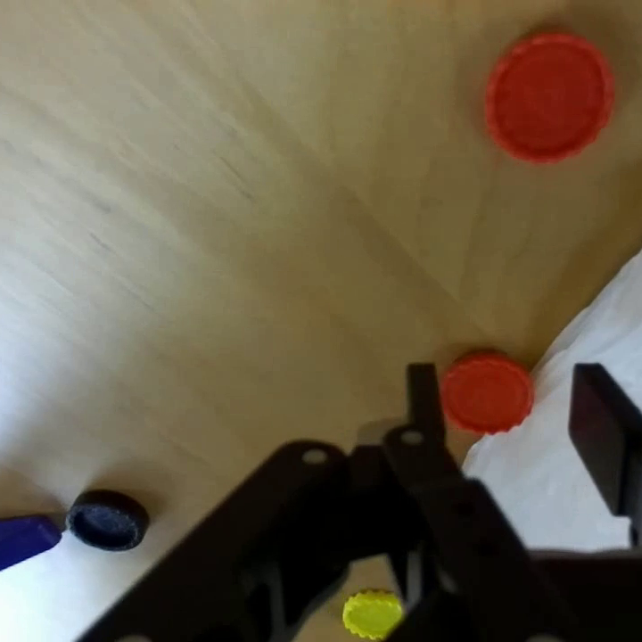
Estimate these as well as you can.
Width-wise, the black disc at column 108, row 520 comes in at 3.1 cm.
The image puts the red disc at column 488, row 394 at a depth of 22.4 cm.
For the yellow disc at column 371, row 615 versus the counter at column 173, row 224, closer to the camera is the counter.
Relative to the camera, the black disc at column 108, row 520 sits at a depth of 26.9 cm.
